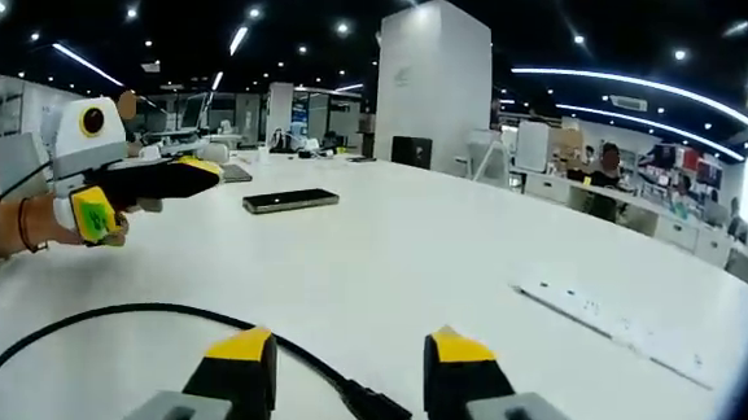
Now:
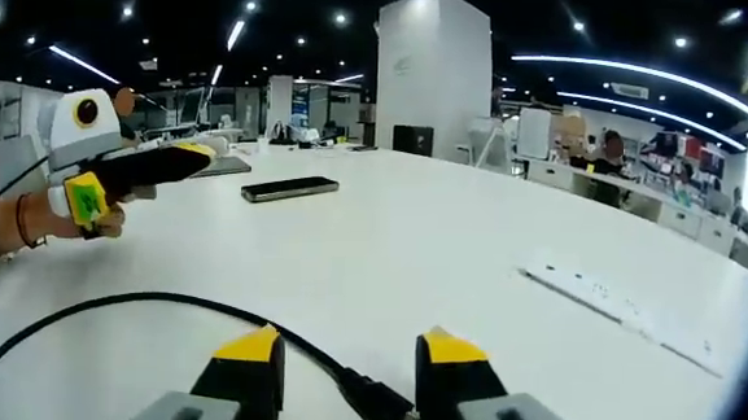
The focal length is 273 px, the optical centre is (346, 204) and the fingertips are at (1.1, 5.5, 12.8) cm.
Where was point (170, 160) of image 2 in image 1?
[178, 176]
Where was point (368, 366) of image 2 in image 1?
[369, 379]
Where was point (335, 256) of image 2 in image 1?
[335, 269]
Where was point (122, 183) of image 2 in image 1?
[127, 195]
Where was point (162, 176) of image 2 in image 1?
[170, 192]
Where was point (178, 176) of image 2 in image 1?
[186, 193]
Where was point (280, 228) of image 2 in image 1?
[281, 241]
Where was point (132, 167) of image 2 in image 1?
[138, 180]
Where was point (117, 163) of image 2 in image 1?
[123, 175]
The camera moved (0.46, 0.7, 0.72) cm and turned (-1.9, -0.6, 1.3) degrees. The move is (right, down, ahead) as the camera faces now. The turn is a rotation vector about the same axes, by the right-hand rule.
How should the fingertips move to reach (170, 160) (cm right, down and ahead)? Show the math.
Same point in image 1: (178, 176)
Lens distortion: too large to triangulate
Estimated depth ≈ 16.4 cm
Right of the camera ≈ -12.6 cm
Down from the camera ≈ -3.2 cm
From the fingertips = (right, down, depth) - fingertips = (-12.6, -3.2, 16.4) - (1.1, 5.5, 12.8) = (-13.7, -8.7, 3.6) cm
If I closed now, would that point be between the fingertips? no
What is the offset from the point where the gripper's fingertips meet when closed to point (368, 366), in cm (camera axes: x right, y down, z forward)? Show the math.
Same point in image 1: (369, 379)
Lens distortion: too large to triangulate
Estimated depth ≈ 13.4 cm
Right of the camera ≈ 1.2 cm
Down from the camera ≈ 9.1 cm
From the fingertips = (right, down, depth) - fingertips = (1.2, 9.1, 13.4) - (1.1, 5.5, 12.8) = (0.1, 3.6, 0.6) cm
If I closed now, would that point be between the fingertips? no
